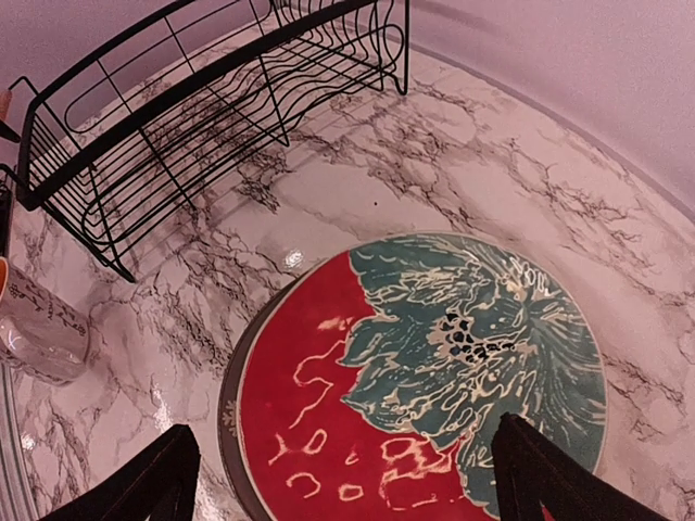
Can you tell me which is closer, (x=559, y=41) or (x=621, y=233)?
(x=621, y=233)

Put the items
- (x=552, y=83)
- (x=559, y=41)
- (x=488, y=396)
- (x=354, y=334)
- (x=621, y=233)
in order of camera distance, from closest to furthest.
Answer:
(x=488, y=396) → (x=354, y=334) → (x=621, y=233) → (x=559, y=41) → (x=552, y=83)

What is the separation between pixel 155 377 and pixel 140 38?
73.4 centimetres

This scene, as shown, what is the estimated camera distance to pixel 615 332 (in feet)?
0.775

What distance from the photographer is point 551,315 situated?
0.197 meters

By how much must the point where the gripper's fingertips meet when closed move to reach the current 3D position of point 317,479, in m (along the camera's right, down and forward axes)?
(-0.014, 0.072, 0.089)

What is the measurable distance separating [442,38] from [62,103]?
0.770 meters

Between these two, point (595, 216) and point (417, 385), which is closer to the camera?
point (417, 385)

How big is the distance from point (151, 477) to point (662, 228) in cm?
42.2

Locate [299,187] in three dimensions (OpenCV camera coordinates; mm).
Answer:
(-41, -72, 376)

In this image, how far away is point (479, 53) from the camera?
43.6 centimetres

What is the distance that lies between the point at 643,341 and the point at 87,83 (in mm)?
995

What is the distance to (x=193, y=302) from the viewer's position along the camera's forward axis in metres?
0.323

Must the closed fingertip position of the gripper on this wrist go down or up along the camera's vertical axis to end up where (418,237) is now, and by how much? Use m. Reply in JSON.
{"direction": "up", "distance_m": 0.065}

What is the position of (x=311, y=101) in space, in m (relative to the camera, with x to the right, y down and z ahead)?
(-0.037, -0.205, 0.461)

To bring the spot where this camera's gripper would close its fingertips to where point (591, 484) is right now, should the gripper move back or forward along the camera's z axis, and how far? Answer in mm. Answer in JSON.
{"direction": "back", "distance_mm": 39}

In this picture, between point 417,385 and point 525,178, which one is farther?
point 525,178

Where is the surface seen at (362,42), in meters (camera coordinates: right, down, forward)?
(0.037, -0.347, 0.536)

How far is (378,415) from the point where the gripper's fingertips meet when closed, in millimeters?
118

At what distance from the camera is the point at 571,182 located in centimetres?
32.0

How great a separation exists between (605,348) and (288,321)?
23.9 centimetres

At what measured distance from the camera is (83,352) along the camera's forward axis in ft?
0.992

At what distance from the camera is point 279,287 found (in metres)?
0.316

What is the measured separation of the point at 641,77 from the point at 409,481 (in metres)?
0.415

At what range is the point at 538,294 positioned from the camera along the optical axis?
0.672ft

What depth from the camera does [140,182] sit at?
441 mm

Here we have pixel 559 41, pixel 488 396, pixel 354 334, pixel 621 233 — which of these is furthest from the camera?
pixel 559 41
